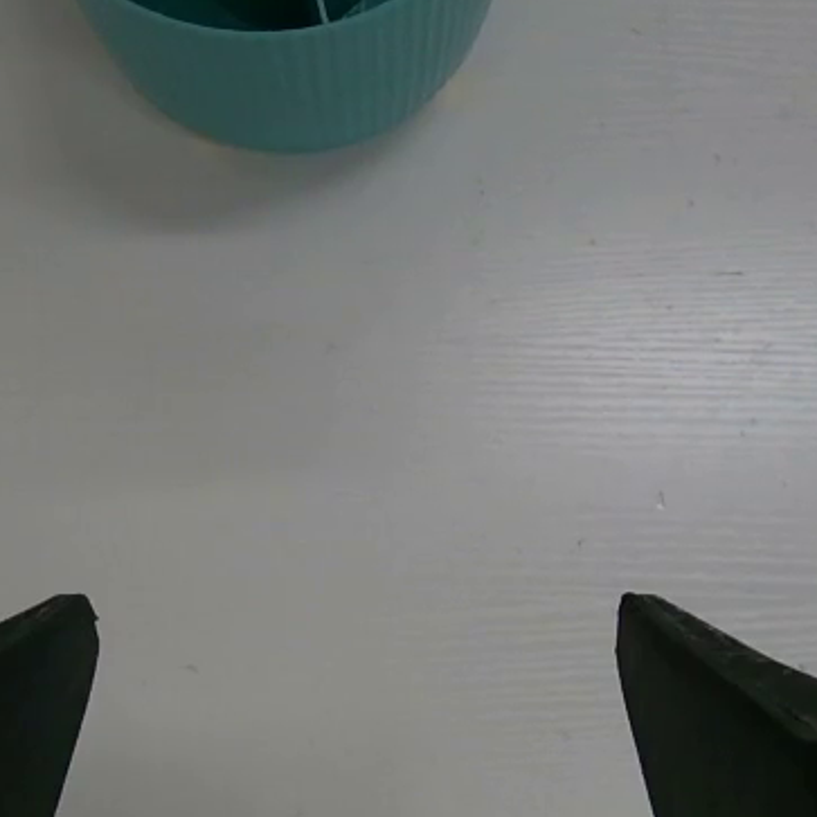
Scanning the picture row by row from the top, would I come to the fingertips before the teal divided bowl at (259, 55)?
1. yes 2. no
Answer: 2
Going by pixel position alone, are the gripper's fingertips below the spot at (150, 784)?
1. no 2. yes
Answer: 1
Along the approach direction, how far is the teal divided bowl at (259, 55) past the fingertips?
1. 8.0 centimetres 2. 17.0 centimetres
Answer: 2
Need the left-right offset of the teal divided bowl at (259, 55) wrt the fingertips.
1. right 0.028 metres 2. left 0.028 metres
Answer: 2
